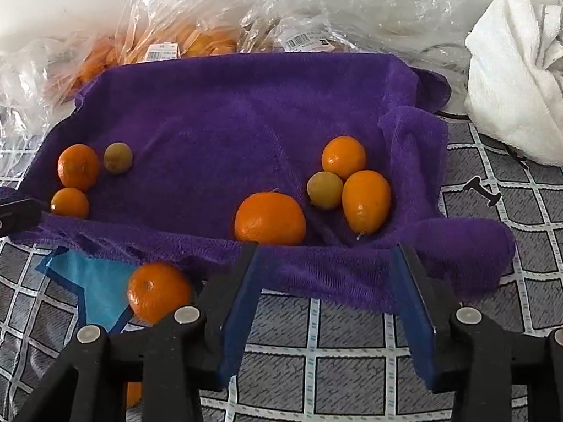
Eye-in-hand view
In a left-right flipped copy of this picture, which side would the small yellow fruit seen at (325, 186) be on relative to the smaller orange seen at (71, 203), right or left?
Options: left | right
left
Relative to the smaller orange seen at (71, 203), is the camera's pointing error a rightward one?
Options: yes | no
yes
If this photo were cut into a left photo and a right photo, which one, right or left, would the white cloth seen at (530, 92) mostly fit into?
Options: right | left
right
